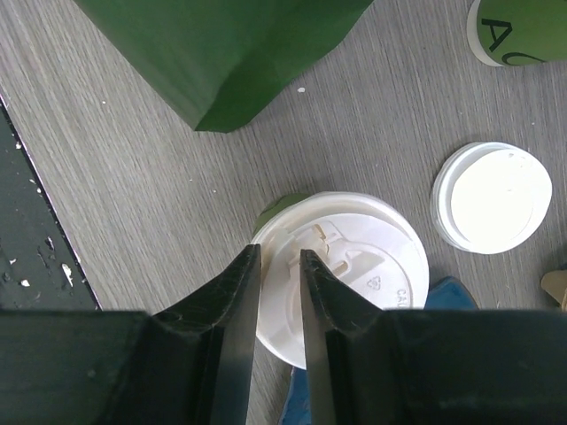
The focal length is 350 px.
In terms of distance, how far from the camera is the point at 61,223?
0.239 meters

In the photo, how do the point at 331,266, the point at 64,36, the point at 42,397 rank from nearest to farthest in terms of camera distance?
the point at 42,397
the point at 331,266
the point at 64,36

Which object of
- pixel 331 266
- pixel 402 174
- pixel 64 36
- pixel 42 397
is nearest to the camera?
pixel 42 397

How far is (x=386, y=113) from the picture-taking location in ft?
0.875

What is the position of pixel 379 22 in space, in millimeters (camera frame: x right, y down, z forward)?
(70, -139, 253)

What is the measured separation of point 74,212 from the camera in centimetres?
23.9

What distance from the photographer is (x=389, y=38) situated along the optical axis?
0.256 m

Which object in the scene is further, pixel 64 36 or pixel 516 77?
pixel 516 77

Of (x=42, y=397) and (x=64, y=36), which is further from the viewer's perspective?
(x=64, y=36)

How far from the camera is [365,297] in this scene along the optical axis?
158mm

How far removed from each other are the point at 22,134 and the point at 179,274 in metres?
0.139

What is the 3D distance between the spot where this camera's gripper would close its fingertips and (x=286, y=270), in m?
0.009

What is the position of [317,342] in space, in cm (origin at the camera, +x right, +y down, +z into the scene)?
(0.7, 2.8, 7.4)

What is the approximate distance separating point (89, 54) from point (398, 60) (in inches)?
8.52

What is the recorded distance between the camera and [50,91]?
22.2 centimetres

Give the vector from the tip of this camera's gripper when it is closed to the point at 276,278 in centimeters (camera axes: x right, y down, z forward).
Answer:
(-0.1, 1.1, 0.4)

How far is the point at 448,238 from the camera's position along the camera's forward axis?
0.283 metres

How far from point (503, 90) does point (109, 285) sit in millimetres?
345

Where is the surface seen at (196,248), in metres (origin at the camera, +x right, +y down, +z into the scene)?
(-0.066, 0.027, 0.260)

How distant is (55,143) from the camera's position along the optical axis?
0.750ft

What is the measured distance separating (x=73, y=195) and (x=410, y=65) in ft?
0.861

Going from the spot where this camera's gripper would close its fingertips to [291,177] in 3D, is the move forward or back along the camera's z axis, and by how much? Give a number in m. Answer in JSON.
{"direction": "forward", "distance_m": 0.113}

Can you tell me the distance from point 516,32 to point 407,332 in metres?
0.266

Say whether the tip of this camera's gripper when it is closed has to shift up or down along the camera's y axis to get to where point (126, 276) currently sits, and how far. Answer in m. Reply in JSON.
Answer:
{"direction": "down", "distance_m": 0.030}

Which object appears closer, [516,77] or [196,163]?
[196,163]

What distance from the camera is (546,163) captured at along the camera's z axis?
30.2 centimetres

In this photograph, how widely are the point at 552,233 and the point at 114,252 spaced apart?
1.235 feet
